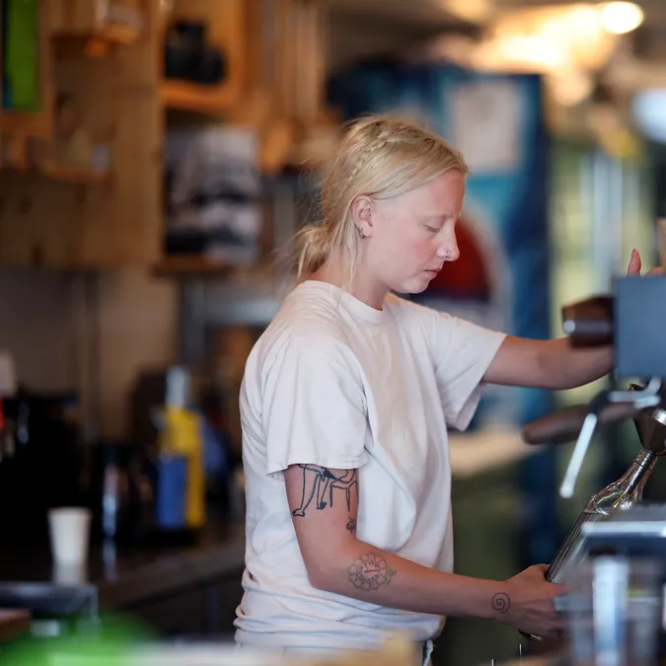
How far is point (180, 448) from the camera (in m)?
6.694
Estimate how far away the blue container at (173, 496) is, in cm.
641.2
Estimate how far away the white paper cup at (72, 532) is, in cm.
579.1
